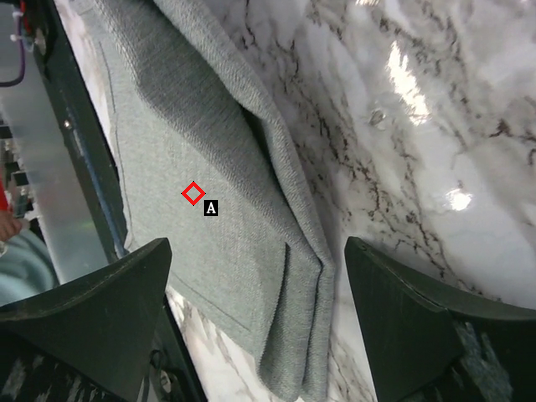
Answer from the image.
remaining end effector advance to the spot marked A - 8 cm
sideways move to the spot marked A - left by 5 cm
